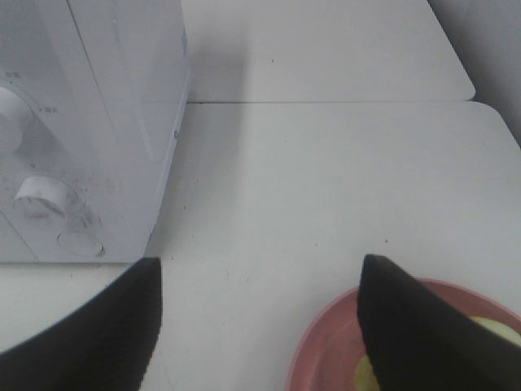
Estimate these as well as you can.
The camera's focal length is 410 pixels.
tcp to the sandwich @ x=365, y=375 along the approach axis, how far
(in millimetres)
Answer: 124 millimetres.
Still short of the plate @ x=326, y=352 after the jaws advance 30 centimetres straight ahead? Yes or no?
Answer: No.
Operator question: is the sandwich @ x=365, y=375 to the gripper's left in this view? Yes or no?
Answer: No.
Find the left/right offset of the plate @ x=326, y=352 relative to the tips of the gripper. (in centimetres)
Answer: 5.3 centimetres to the right.
